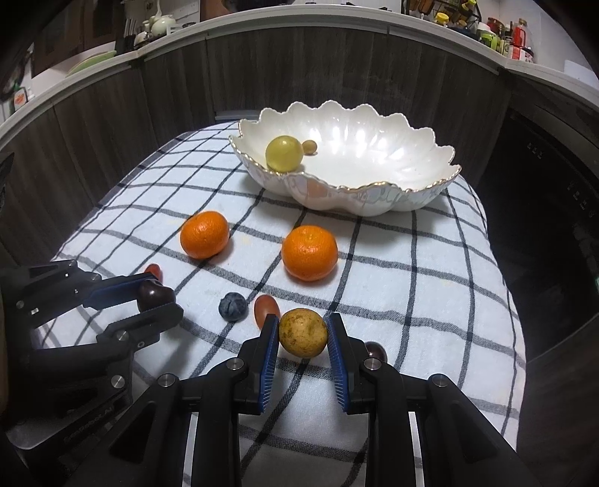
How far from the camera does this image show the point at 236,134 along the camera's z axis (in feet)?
1.288

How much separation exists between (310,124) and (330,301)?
12.12 inches

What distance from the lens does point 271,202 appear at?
0.836ft

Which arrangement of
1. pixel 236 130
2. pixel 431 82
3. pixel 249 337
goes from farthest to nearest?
pixel 431 82
pixel 236 130
pixel 249 337

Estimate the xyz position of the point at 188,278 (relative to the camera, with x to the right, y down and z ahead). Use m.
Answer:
(-0.101, 0.018, 0.186)

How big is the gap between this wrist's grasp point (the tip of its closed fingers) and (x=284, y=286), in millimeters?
58

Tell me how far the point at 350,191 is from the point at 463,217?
0.182 m

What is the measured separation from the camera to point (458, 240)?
21.3cm

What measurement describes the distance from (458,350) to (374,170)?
0.259 meters

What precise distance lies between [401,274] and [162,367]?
208 millimetres

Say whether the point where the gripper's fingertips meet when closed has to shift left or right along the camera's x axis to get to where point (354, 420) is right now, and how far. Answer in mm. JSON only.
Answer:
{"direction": "right", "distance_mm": 31}

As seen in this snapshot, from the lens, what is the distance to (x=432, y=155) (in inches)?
10.20

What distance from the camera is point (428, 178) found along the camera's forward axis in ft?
0.820

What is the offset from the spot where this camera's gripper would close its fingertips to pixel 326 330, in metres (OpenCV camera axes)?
(0.011, 0.000, -0.016)

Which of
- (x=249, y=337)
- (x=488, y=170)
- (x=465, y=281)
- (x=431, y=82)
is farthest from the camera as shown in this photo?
(x=488, y=170)

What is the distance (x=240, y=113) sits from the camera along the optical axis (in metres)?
0.696

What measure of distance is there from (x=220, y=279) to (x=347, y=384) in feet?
0.479

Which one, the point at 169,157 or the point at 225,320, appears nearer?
the point at 225,320

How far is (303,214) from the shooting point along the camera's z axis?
24.2 centimetres

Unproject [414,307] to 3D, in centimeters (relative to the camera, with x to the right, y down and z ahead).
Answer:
(9.0, 4.0, 16.7)

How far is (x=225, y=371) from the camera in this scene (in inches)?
2.88

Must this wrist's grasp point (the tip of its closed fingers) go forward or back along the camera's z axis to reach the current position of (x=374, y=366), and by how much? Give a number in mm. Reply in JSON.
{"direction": "back", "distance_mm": 53}

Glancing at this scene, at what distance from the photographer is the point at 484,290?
0.557 feet

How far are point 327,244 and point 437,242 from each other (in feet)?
0.426

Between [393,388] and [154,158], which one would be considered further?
[154,158]

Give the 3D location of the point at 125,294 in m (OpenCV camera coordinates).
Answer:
(-0.119, 0.024, 0.120)

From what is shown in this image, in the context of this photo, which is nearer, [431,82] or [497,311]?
[497,311]
